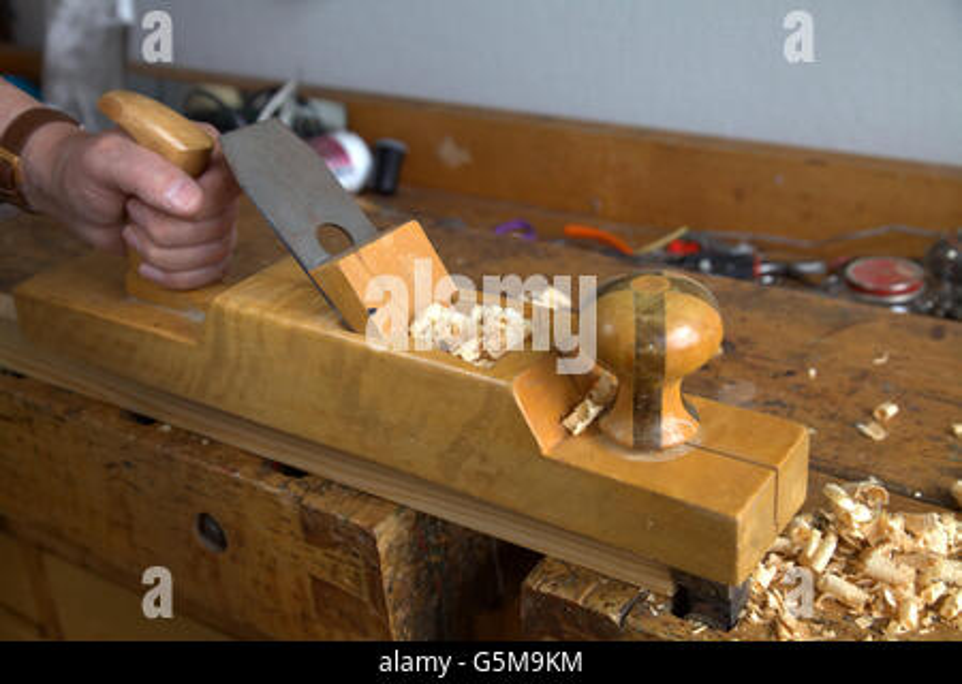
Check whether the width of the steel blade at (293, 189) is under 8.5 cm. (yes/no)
Yes.
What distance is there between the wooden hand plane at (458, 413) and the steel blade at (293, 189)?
16.2 cm.
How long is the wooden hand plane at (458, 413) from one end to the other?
43.2 cm.
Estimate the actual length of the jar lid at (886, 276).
6.4 cm.
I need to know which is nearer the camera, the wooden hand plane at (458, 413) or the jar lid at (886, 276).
The wooden hand plane.
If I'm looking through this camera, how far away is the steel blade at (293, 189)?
83.4 cm.
